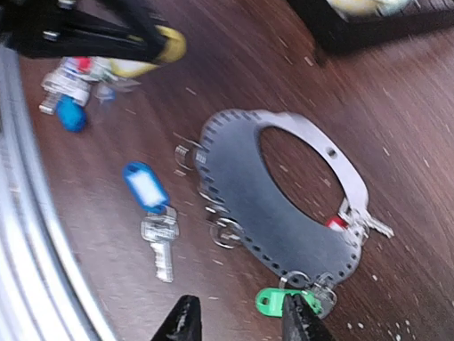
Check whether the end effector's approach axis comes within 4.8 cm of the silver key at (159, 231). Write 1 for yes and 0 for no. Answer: 0
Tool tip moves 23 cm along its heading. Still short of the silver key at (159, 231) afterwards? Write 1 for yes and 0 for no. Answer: 0
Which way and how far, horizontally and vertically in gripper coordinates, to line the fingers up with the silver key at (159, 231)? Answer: 6.3 cm to the left, then 6.8 cm down
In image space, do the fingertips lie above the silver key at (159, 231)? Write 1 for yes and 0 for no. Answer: 0
